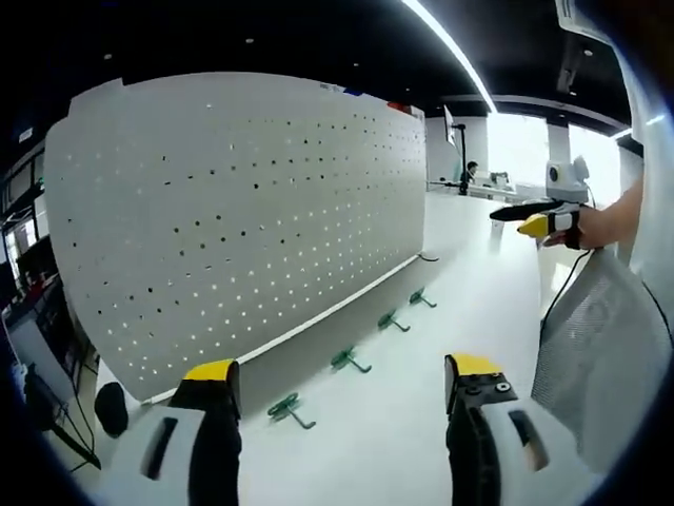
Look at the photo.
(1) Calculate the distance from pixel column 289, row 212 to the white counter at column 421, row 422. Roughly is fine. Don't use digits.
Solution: thirty centimetres
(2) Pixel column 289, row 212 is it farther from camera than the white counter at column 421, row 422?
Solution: yes
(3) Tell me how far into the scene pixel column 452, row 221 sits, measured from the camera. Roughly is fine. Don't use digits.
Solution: ninety-two centimetres
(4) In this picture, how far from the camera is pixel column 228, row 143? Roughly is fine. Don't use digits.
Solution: twenty centimetres
